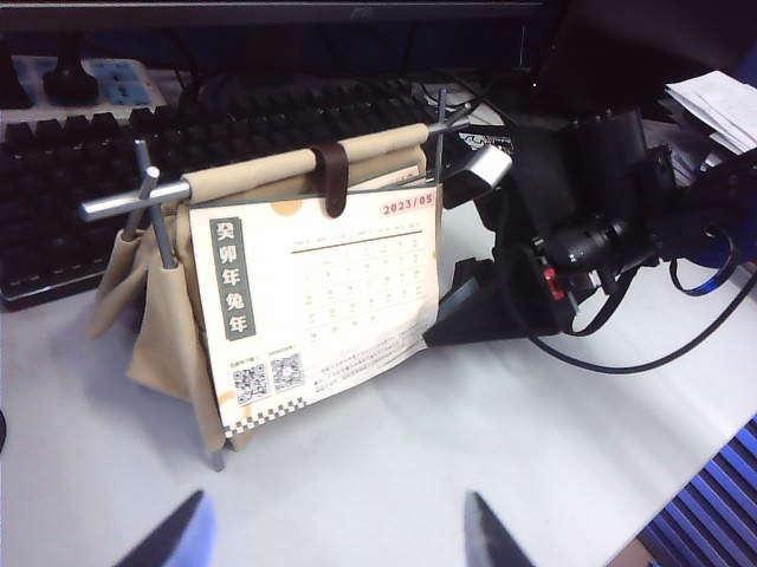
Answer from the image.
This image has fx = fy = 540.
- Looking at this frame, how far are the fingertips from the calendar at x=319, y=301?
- Roughly 19.2 centimetres.
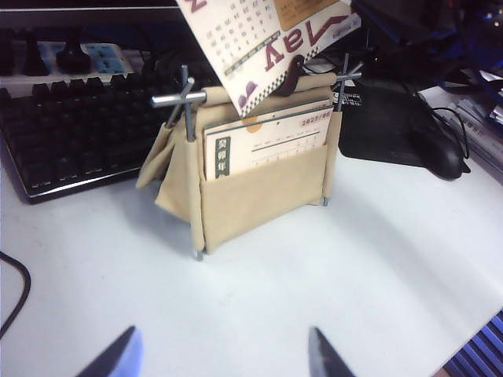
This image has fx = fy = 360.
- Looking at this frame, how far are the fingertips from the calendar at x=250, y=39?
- Roughly 22.4 centimetres.
